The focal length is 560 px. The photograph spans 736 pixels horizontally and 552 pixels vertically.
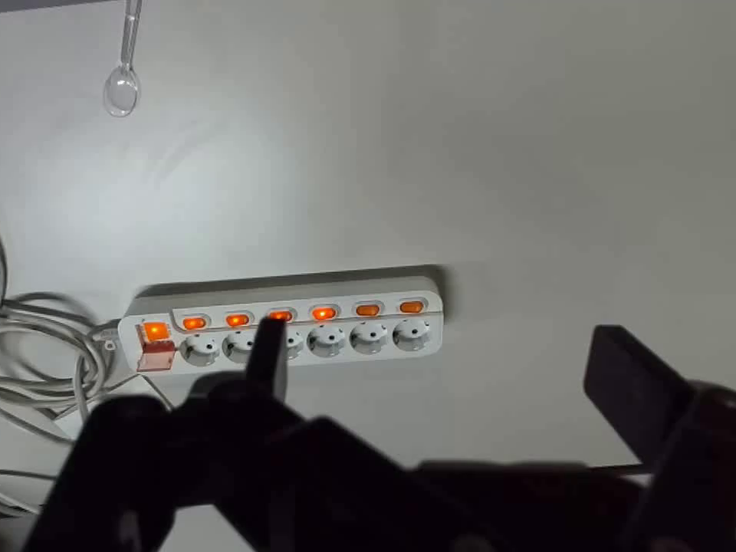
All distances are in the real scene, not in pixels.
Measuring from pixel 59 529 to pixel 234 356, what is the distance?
49.8 cm

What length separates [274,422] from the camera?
0.342 ft

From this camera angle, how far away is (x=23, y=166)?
486mm

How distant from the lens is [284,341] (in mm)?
147

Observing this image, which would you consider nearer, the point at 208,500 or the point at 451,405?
the point at 208,500

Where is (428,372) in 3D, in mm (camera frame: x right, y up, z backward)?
(66, -107, -631)

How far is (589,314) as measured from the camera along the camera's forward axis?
0.605 m

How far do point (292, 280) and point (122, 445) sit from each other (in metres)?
0.468

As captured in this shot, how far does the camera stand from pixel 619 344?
0.149 metres

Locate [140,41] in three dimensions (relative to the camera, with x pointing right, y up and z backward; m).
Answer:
(-0.183, 0.189, -0.442)

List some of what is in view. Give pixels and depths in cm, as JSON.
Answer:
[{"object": "power strip", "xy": [301, 294], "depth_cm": 53.9}]

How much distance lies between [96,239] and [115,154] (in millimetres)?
90

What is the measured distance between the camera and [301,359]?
56.0cm

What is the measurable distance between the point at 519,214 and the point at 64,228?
0.431m

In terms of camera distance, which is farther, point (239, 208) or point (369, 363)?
point (369, 363)

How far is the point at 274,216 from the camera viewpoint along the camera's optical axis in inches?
20.69

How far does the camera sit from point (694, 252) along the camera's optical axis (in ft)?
1.889
